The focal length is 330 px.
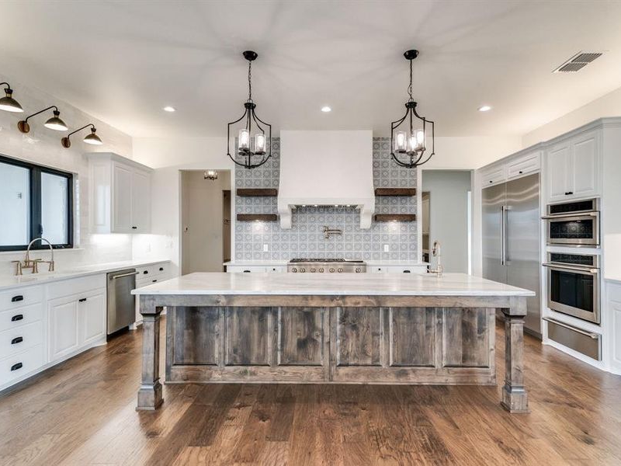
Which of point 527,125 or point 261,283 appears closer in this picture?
point 261,283

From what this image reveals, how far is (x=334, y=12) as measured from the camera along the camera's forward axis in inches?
94.9

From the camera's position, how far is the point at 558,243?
360 centimetres

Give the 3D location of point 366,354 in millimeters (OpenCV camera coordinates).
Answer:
(464, 995, 2700)

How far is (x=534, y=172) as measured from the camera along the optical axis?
13.0 ft

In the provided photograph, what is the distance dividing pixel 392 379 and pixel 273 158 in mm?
3917

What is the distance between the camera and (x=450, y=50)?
9.43 feet

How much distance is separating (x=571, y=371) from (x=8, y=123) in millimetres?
5991

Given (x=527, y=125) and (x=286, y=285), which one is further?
(x=527, y=125)

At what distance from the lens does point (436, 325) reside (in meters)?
2.65

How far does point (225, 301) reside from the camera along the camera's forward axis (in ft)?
7.82

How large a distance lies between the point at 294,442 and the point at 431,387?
1.30 m

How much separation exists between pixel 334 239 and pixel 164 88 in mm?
3171

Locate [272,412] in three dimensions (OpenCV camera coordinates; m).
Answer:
(-0.27, 1.27, 2.35)

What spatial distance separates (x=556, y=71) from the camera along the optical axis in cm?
322

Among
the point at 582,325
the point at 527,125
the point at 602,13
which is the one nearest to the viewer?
the point at 602,13

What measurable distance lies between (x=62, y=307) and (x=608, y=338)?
5228 millimetres

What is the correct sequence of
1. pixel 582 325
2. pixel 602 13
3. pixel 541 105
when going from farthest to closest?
pixel 541 105 > pixel 582 325 > pixel 602 13

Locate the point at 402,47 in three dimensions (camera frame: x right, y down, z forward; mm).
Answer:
(794, -1591, 2827)

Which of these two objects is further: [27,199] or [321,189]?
[321,189]

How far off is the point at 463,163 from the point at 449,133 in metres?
0.59

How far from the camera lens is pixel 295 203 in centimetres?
498

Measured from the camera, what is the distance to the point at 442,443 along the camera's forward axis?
6.46 feet
